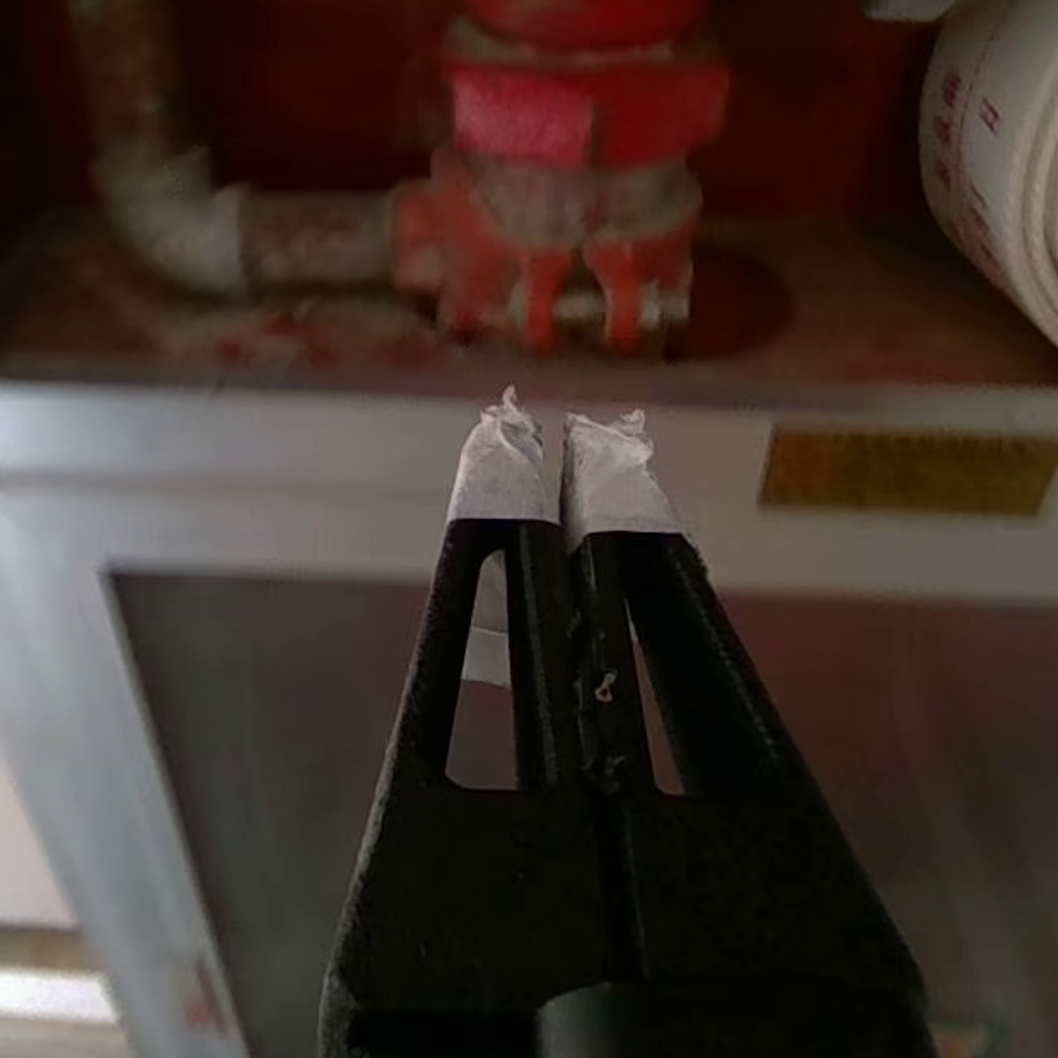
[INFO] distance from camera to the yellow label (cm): 36.1
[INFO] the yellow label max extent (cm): 9.3
